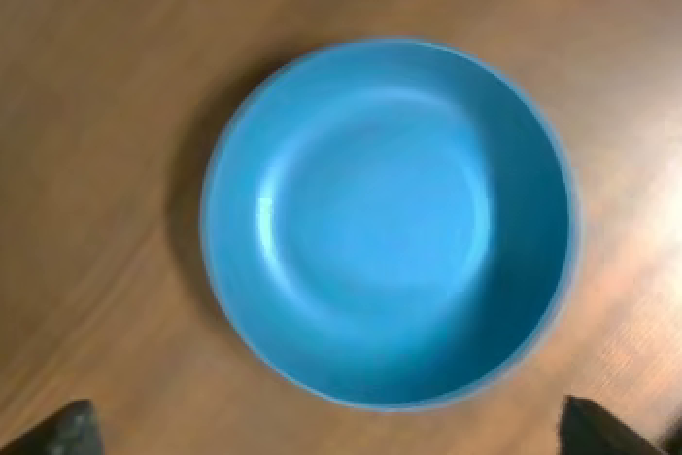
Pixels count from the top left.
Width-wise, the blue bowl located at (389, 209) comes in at 21.2 cm.
